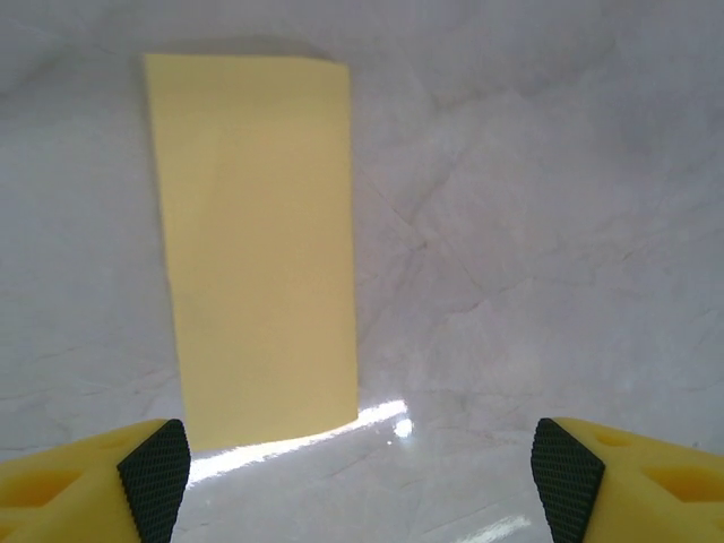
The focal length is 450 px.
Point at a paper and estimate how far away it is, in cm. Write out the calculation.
Location: (255, 238)
Endpoints: (244, 56), (287, 438)
Apparent size = √((287 - 244)² + (438 - 56)²) = 384 px
Real size ≈ 20.1 cm
Depth = focal length × real size / apparent size = 450 × 20.1 / 384 = 23.6 cm
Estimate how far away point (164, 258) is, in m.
0.21
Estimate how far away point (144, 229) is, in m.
0.21
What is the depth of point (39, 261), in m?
0.20
